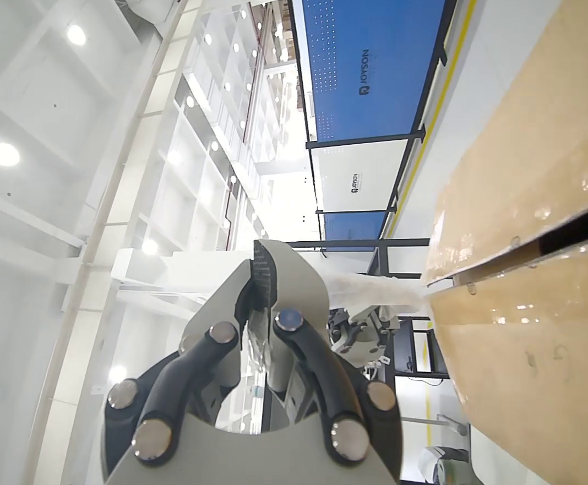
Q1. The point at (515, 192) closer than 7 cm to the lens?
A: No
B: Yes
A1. A

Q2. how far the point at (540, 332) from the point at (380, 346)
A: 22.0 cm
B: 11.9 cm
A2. A

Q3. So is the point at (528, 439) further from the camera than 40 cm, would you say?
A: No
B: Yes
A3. A

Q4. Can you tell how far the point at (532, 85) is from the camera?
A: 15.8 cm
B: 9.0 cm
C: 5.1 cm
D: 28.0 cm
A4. A

